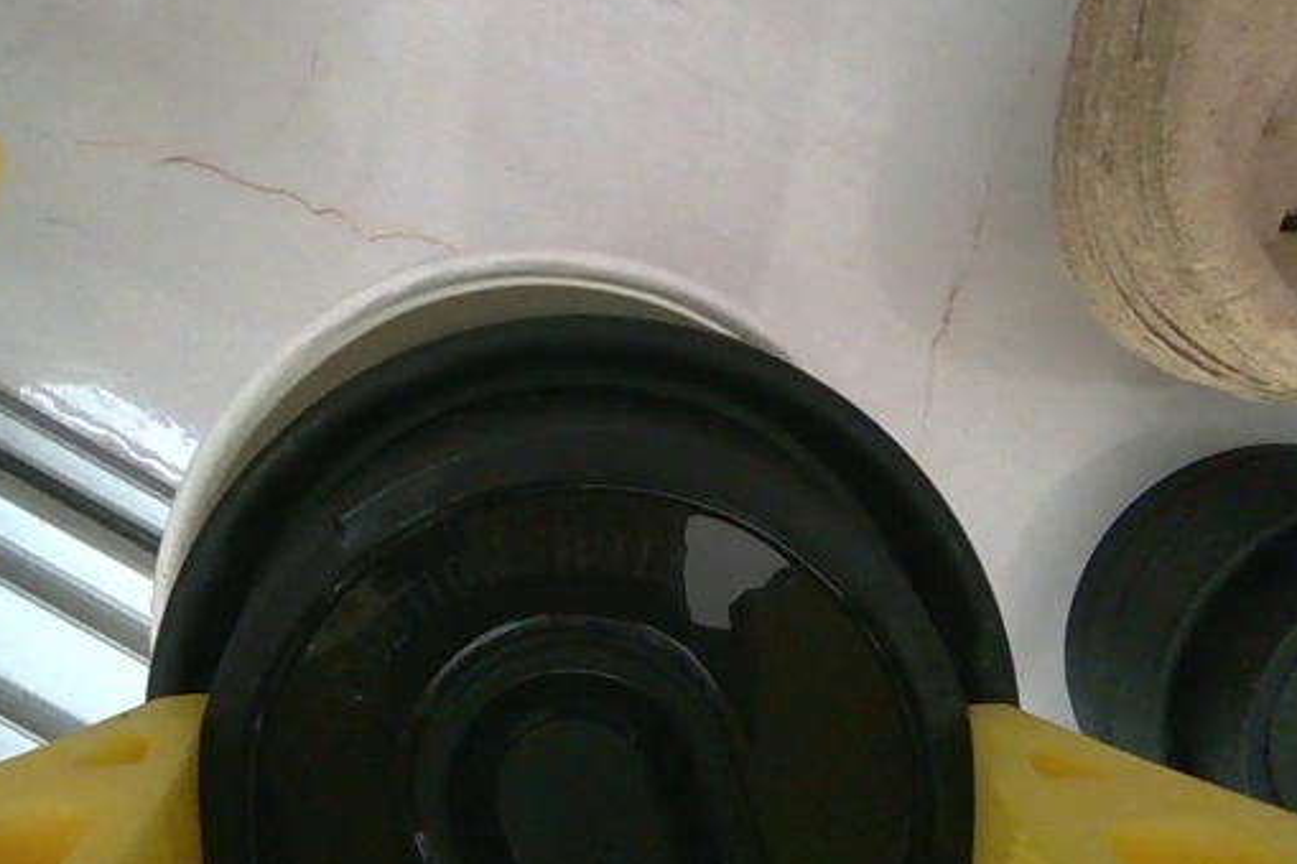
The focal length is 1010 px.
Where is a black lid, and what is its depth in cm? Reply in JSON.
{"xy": [589, 638], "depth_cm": 7.9}
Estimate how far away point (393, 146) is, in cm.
21.5
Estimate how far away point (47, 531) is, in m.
0.226
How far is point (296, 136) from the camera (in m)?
0.215
